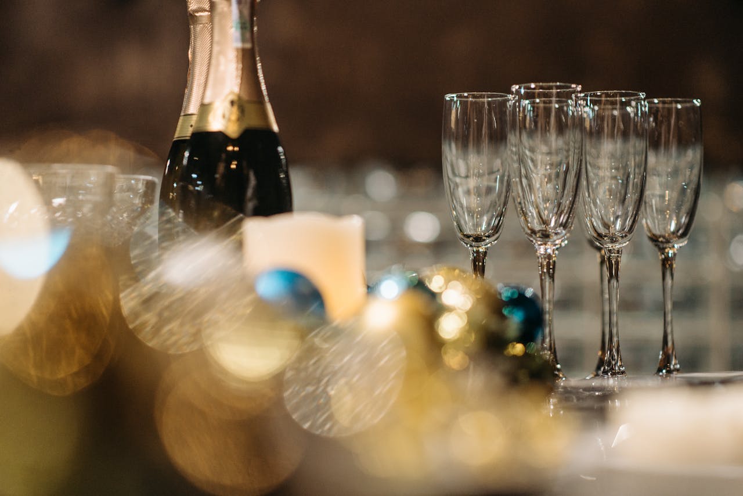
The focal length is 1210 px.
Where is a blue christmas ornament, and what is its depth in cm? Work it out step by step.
Pixel: (291, 294)
Edge pixels: (257, 276), (325, 312)
Size in pixels = √((325 − 257)² + (312 − 276)²) = 77 px
Actual size ≈ 4.2 cm
Distance from the camera = focal length × actual size ÷ size in pixels = 1210 × 4.2 ÷ 77 = 66.0 cm
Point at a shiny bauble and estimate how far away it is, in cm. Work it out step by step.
Pixel: (464, 315)
Edge pixels: (453, 267), (473, 357)
Size in pixels = √((473 − 453)² + (357 − 267)²) = 92 px
Actual size ≈ 5.3 cm
Distance from the camera = focal length × actual size ÷ size in pixels = 1210 × 5.3 ÷ 92 = 69.7 cm
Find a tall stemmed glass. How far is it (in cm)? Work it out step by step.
Pixel: (547, 180)
Edge pixels: (544, 85), (556, 377)
Size in pixels = √((556 − 544)² + (377 − 85)²) = 292 px
Actual size ≈ 23.6 cm
Distance from the camera = focal length × actual size ÷ size in pixels = 1210 × 23.6 ÷ 292 = 97.8 cm
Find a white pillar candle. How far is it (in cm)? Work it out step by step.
Pixel: (313, 254)
Edge pixels: (243, 222), (365, 280)
Size in pixels = √((365 − 243)² + (280 − 222)²) = 135 px
Actual size ≈ 9.0 cm
Distance from the camera = focal length × actual size ÷ size in pixels = 1210 × 9.0 ÷ 135 = 80.7 cm
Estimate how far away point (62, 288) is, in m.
0.54
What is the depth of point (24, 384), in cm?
50.0
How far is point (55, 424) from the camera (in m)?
0.50
